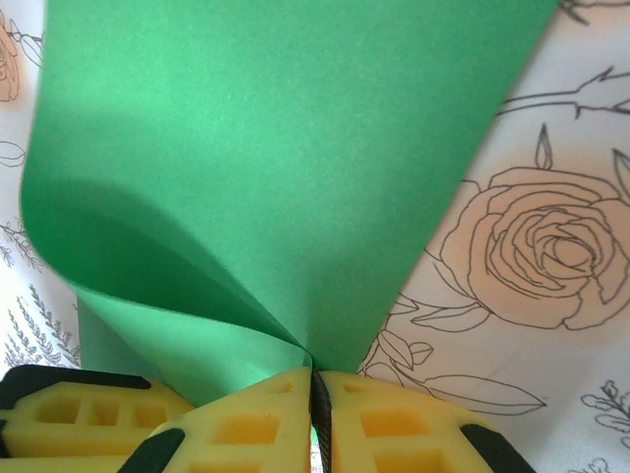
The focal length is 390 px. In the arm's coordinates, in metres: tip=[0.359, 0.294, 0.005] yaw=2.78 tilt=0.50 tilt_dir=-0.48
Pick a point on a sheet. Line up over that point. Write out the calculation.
Sheet: pixel (276, 148)
Where the gripper would land: (322, 382)
Gap right in the image ~ -0.007 m
Gap up in the image ~ 0.056 m
Image right, in the arm's axes = (cos(yaw), sin(yaw)) = (cos(2.78), sin(2.78)) = (-0.935, 0.354)
Image up, in the arm's axes = (-sin(yaw), cos(yaw)) = (-0.354, -0.935)
Move = gap right * image right + gap up * image up = -0.007 * (-0.935, 0.354) + 0.056 * (-0.354, -0.935) = (-0.013, -0.055) m
New position = tip + move = (0.359, 0.294) + (-0.013, -0.055) = (0.346, 0.239) m
Length of the move = sqrt((-0.013)**2 + (-0.055)**2) = 0.057 m
Already lined up (within 0.02 m)? 0.057 >= 0.02, so no
